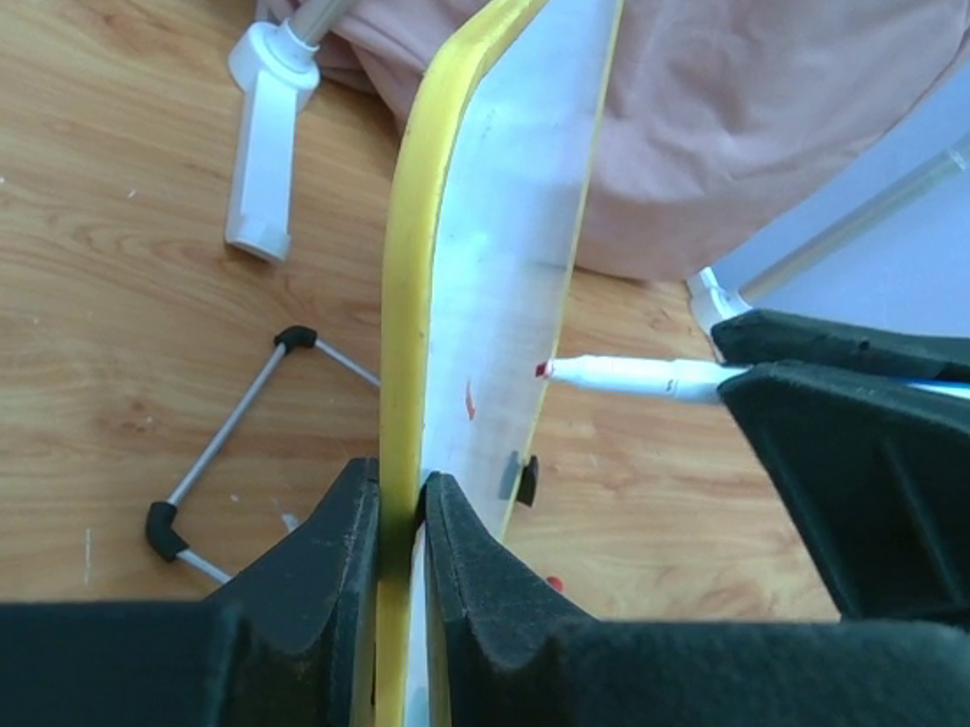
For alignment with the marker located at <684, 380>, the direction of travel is right.
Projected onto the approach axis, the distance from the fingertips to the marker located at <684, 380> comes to 2.6cm.
